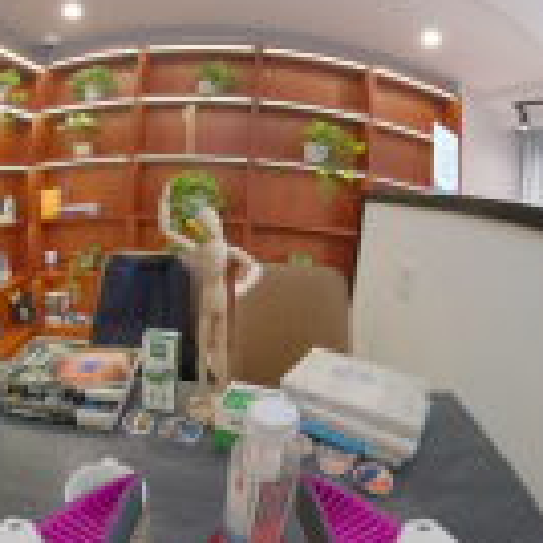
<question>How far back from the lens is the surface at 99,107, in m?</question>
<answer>2.09 meters</answer>
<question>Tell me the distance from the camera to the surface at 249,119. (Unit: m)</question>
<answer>2.33 meters</answer>
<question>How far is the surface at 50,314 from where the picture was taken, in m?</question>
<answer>2.41 meters</answer>
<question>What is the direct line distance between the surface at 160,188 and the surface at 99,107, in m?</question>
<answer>0.77 meters</answer>
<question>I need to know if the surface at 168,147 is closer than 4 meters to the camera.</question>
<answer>yes</answer>
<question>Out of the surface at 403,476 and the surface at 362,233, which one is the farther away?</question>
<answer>the surface at 362,233</answer>
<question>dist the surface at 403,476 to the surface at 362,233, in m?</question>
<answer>1.07 meters</answer>
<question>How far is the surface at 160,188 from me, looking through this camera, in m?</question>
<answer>2.36 meters</answer>
